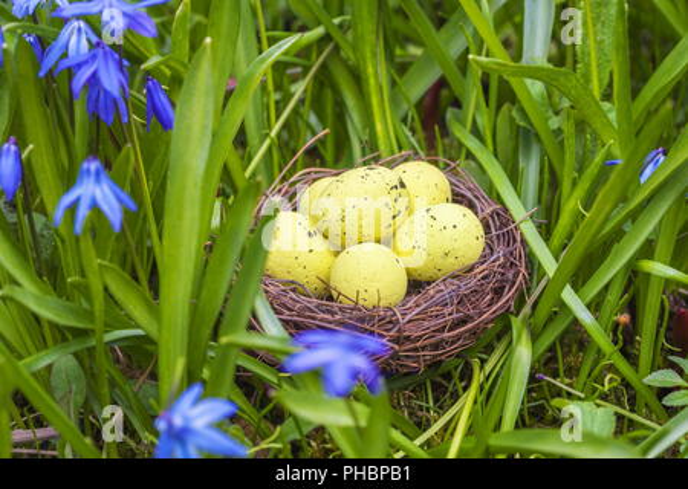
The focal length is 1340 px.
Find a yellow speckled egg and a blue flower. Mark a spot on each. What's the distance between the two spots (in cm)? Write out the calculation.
Yellow speckled egg: at (361, 207), depth: about 43.9 cm
Blue flower: at (340, 359), depth: about 30.4 cm
Offset across the image: about 3.9 cm
Depth offset = 43.9 - 30.4 = 13.5 cm
Straight-line distance = sqrt(offset across the image^2 + depth offset^2) = sqrt(3.9^2 + 13.5^2) = 14.1 cm
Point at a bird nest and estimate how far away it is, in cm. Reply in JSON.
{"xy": [422, 304], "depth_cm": 42.1}
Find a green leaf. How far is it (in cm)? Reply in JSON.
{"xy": [184, 217], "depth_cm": 37.2}
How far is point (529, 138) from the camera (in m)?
0.484
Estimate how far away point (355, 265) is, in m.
0.422
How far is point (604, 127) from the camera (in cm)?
44.9
